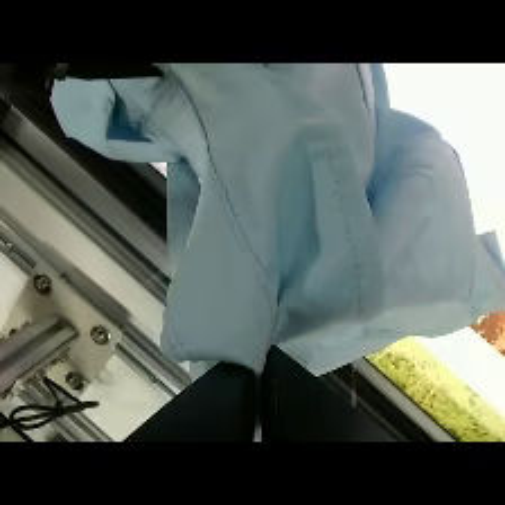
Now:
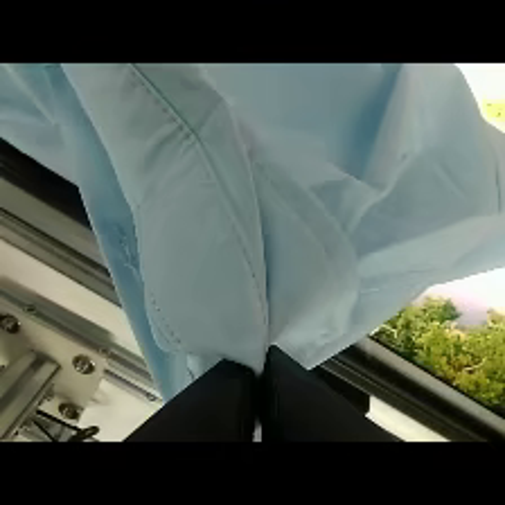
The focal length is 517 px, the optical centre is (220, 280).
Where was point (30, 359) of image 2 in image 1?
[52, 322]
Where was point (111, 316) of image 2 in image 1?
[134, 296]
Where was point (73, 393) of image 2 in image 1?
[83, 363]
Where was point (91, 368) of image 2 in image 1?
[106, 339]
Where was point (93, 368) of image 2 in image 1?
[108, 340]
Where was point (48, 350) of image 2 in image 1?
[71, 316]
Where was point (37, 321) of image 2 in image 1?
[68, 287]
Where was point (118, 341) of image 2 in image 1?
[134, 321]
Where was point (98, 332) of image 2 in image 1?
[117, 310]
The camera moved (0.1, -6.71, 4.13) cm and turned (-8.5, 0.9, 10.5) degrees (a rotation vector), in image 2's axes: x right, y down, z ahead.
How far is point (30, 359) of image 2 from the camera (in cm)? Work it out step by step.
Same point in image 1: (52, 322)
Lens distortion: small
Without the rotation = (52, 322) rotated by (8.5, -0.9, -10.5) degrees = (47, 276)
Disparity in y = 276 - 359 = -83 px
Pixels from centre = 276 - 280 = -4 px
Depth = (focal length * move down - pixels from centre * move ahead) / disparity = (517 * (-6.71) - (-4) * 4.13) / (-83) = (-3469.07 - (-16.52)) / (-83) = -3452.55 / (-83) = 41.6 cm
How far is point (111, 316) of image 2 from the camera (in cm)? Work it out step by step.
Same point in image 1: (134, 296)
Lens distortion: small
Without the rotation = (134, 296) rotated by (8.5, -0.9, -10.5) degrees = (123, 236)
Disparity in y = 236 - 316 = -80 px
Pixels from centre = 236 - 280 = -44 px
Depth = (focal length * move down - pixels from centre * move ahead) / disparity = (517 * (-6.71) - (-44) * 4.13) / (-80) = (-3469.07 - (-181.72)) / (-80) = -3287.35 / (-80) = 41.1 cm
